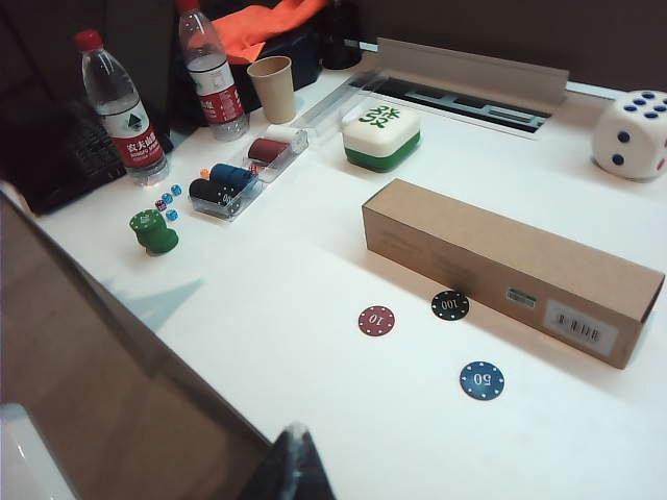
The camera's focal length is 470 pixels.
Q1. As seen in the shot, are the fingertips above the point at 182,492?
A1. Yes.

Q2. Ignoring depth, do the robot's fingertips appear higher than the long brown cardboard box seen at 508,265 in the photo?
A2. No.

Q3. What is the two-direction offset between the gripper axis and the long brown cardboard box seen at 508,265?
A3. 15.9 cm to the right and 16.2 cm down.

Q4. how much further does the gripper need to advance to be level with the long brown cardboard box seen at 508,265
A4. 30.9 cm.

